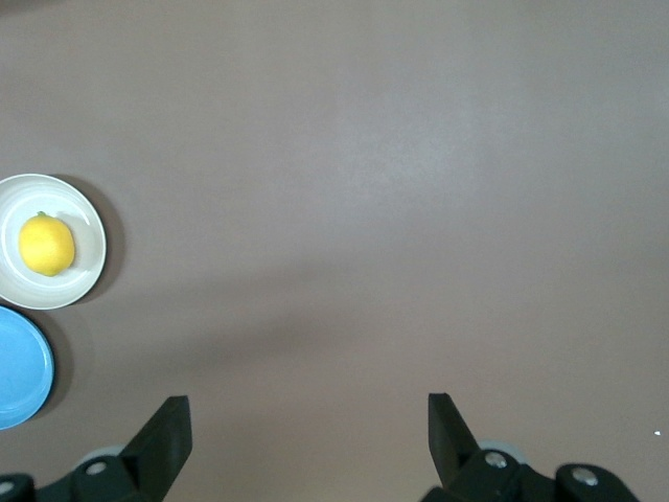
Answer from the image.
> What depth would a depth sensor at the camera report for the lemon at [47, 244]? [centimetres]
55.2 cm
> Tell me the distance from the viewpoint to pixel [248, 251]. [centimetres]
61.0 cm
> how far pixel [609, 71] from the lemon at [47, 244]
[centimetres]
83.1 cm
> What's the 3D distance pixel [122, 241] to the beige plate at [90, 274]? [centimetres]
6.8 cm
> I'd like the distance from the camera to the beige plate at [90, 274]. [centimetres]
60.2 cm
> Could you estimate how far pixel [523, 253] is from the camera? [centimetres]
60.7 cm
